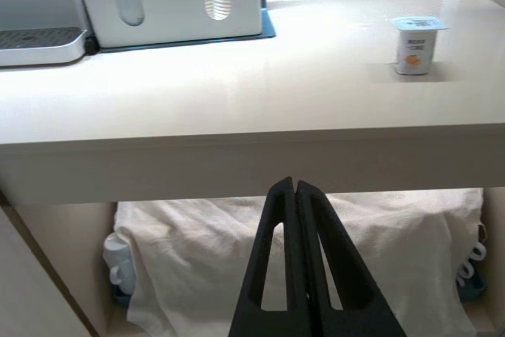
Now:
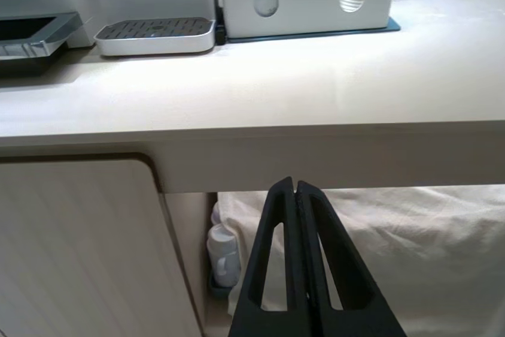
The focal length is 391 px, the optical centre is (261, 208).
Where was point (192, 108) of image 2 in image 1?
[26, 122]
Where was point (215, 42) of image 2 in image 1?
[85, 52]
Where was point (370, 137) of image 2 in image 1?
[192, 149]
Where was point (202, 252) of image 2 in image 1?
[97, 260]
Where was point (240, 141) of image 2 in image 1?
[65, 155]
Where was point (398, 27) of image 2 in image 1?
[274, 33]
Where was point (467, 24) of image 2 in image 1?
[343, 31]
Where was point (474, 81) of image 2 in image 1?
[315, 90]
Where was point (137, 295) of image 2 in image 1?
[18, 305]
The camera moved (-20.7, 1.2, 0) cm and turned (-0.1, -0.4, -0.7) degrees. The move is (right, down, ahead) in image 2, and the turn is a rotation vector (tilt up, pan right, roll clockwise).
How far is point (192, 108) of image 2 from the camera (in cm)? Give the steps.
Match in image 1: (26, 122)
Lens distortion: small
With the camera's turn undone = (26, 122) rotated by (0.1, 0.4, 0.7) degrees = (31, 119)
Disparity in x = 31 - 192 = -161 px
Pixels from centre = 31 - 261 = -230 px
Depth = (focal length * move right - pixels from centre * move ahead) / disparity = (391 * (-20.7) - (-230) * 0) / (-161) = (-8093.7 - 0) / (-161) = -8093.7 / (-161) = 50.3 cm
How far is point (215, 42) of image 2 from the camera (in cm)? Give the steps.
Match in image 1: (85, 52)
Lens distortion: small
With the camera's turn undone = (85, 52) rotated by (0.1, 0.4, 0.7) degrees = (90, 50)
Disparity in x = 90 - 215 = -125 px
Pixels from centre = 90 - 261 = -171 px
Depth = (focal length * move right - pixels from centre * move ahead) / disparity = (391 * (-20.7) - (-171) * 0) / (-125) = (-8093.7 - 0) / (-125) = -8093.7 / (-125) = 64.7 cm
